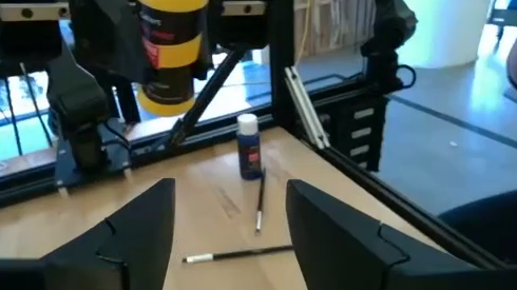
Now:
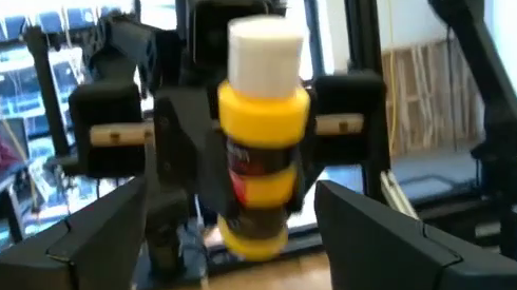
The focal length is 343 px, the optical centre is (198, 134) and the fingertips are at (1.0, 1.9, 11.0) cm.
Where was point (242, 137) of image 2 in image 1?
[154, 4]
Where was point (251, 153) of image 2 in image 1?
[163, 20]
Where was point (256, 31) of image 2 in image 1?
out of view
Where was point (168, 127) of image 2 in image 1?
[83, 4]
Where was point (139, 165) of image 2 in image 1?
[55, 45]
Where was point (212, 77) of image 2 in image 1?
out of view
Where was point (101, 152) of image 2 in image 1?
[13, 30]
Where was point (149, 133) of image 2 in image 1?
[64, 9]
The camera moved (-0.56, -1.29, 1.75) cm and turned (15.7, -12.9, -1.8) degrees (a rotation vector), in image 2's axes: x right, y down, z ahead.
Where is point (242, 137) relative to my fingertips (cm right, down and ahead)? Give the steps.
Match in image 1: (154, 4)
Lens distortion: small
With the camera's turn undone = (154, 4) rotated by (-15.7, 12.9, 1.8) degrees = (235, 104)
Shift in y = 104 − 137 = -33 px
Pixels from centre = 104 − 134 = -30 px
Depth = (focal length × move down − pixels from centre × move ahead) / shift = (343 × (-1.29) − (-30) × 1.75) / (-33) = (-442.47 − (-52.5)) / (-33) = -389.97 / (-33) = 11.8 cm
Right of the camera = (x − centre x) × depth / focal length = (242 − 198) × 11.8 / 343 = 1.5 cm
Down from the camera = (y − centre y) × depth / focal length = (137 − 134) × 11.8 / 343 = 0.1 cm
Offset = (right, down, depth) − fingertips = (1.5, 0.1, 11.8) − (1.0, 1.9, 11.0) = (0.5, -1.8, 0.8) cm
Between the fingers? maybe
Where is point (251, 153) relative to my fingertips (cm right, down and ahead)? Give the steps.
Match in image 1: (163, 20)
Lens distortion: small
With the camera's turn undone = (163, 20) rotated by (-15.7, 12.9, 1.8) degrees = (243, 118)
Shift in y = 118 − 153 = -35 px
Pixels from centre = 118 − 134 = -16 px
Depth = (focal length × move down − pixels from centre × move ahead) / shift = (343 × (-1.29) − (-16) × 1.75) / (-35) = (-442.47 − (-28)) / (-35) = -414.47 / (-35) = 11.8 cm
Right of the camera = (x − centre x) × depth / focal length = (251 − 198) × 11.8 / 343 = 1.8 cm
Down from the camera = (y − centre y) × depth / focal length = (153 − 134) × 11.8 / 343 = 0.7 cm
Offset = (right, down, depth) − fingertips = (1.8, 0.7, 11.8) − (1.0, 1.9, 11.0) = (0.8, -1.2, 0.8) cm
Between the fingers? maybe
